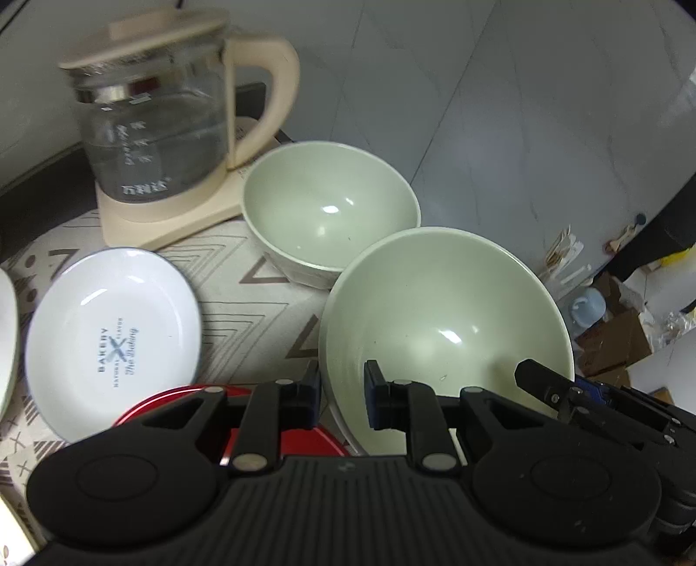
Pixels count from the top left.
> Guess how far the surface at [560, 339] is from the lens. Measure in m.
About 0.164 metres
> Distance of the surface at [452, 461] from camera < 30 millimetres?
No
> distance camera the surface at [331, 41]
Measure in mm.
About 394 millimetres
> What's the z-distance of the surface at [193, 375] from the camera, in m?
About 0.209 metres
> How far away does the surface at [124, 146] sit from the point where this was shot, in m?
About 0.181 metres
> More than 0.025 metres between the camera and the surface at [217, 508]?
Yes
